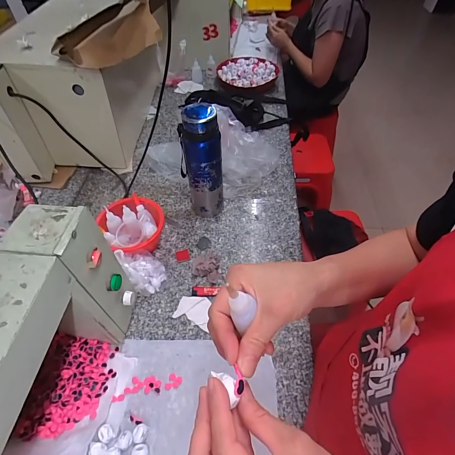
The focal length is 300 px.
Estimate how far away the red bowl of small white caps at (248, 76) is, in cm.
112.3
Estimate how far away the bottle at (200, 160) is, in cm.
66.5
